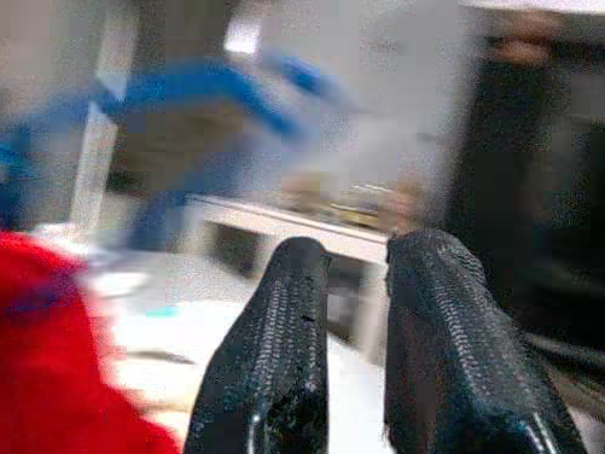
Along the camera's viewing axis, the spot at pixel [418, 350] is 2.7 in out.
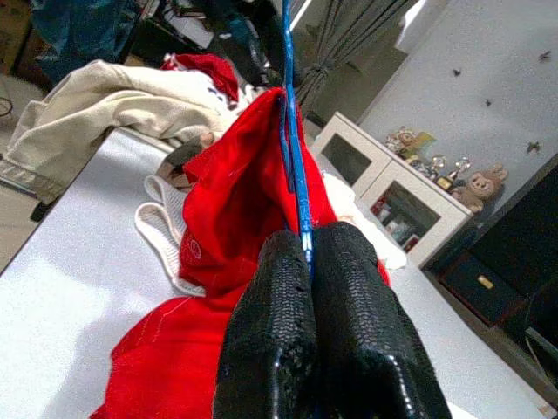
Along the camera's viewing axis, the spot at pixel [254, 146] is 8.6 in out.
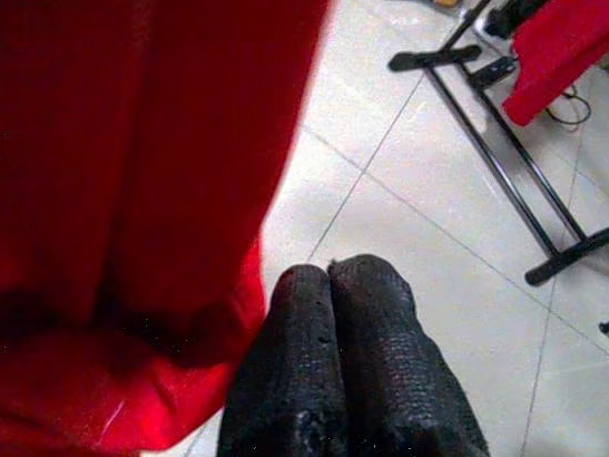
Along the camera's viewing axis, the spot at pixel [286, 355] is 2.4 in out.
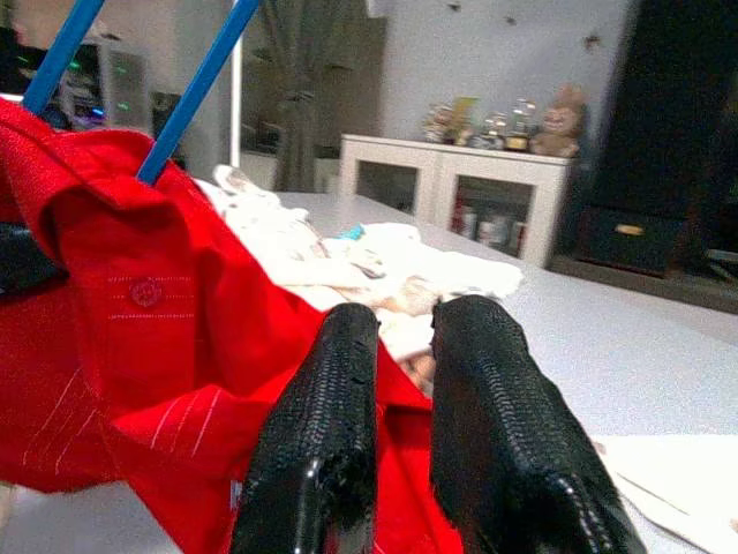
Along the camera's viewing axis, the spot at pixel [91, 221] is 6.5 in out.
